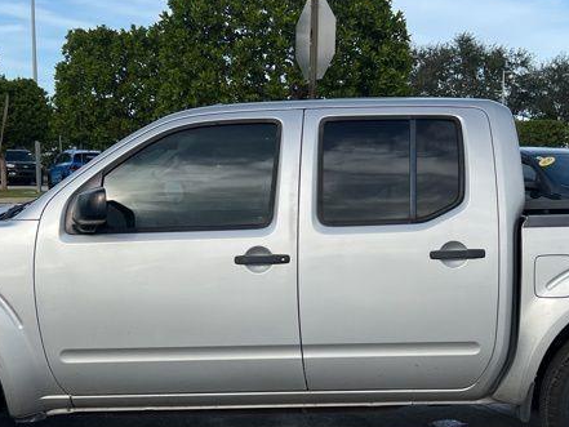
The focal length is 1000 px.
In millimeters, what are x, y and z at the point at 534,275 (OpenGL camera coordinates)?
(1188, -294, -4690)

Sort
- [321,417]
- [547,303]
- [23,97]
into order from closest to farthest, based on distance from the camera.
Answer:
[547,303] < [321,417] < [23,97]

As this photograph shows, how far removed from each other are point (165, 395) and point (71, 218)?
962 mm

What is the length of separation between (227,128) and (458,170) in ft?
3.75

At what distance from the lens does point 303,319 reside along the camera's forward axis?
471 cm

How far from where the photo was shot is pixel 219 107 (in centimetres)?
507

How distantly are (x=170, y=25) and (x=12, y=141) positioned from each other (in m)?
20.1

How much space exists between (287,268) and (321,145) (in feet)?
2.12

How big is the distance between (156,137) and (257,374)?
1.25 meters

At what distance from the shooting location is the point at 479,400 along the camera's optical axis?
4.91 metres

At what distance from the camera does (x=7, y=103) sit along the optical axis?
38416mm

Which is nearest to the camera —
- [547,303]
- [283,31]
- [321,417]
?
[547,303]

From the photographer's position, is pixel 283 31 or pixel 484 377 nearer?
pixel 484 377

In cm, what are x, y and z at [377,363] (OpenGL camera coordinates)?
(45, -72, -475)

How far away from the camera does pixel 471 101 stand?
5002 millimetres

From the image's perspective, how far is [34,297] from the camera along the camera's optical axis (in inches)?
188

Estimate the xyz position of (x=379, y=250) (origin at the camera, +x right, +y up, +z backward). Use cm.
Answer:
(45, -18, -469)

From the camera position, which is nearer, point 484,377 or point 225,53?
point 484,377

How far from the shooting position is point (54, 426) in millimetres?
6094

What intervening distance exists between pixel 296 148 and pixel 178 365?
1.18 metres

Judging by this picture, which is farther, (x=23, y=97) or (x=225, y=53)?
(x=23, y=97)

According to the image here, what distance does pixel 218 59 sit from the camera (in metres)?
21.0

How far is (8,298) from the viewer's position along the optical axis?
189 inches
